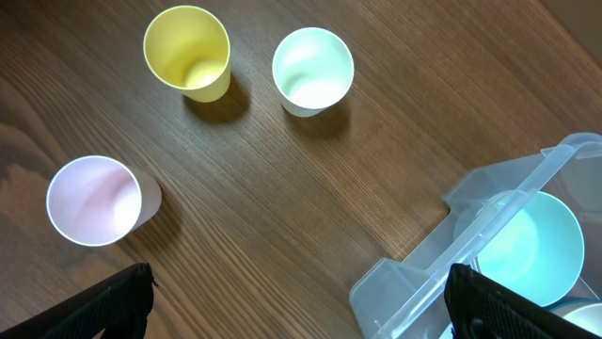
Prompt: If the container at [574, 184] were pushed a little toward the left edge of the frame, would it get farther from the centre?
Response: no

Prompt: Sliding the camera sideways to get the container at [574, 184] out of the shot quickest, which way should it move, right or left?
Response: left

